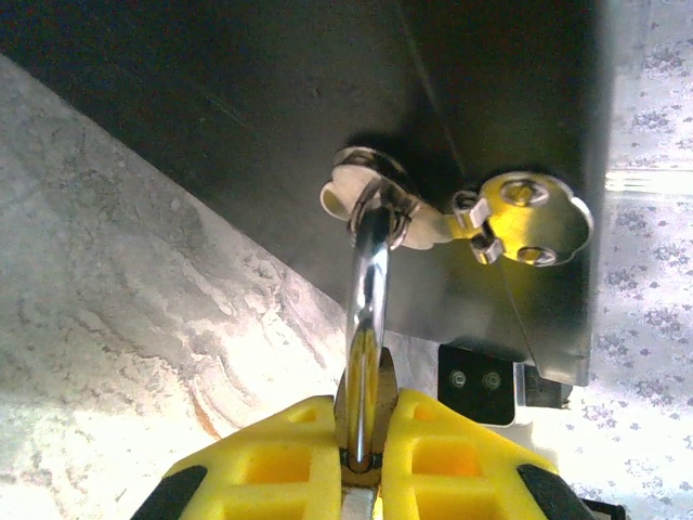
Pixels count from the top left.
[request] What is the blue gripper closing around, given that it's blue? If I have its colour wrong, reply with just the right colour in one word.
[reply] Yellow
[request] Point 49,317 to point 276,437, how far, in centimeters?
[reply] 4.9 centimetres
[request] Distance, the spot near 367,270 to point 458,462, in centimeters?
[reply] 3.6 centimetres
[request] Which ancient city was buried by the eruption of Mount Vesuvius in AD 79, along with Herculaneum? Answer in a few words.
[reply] The city of Pompeii
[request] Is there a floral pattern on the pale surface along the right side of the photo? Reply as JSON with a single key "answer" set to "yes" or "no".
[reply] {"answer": "yes"}
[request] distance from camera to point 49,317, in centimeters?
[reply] 7.9 centimetres
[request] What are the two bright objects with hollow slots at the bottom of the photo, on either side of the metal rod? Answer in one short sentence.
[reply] They are the fingers of a gripper.
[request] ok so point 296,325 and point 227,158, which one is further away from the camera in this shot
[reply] point 296,325
